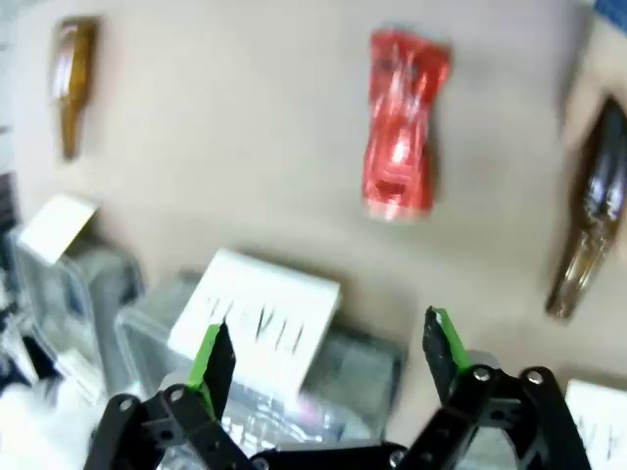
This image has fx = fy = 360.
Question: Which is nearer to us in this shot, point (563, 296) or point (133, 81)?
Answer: point (563, 296)

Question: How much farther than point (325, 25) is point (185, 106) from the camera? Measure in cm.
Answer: 7 cm

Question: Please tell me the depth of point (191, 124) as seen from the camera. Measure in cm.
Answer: 28 cm

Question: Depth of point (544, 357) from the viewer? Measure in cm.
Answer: 20 cm

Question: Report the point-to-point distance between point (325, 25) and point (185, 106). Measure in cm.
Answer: 14 cm

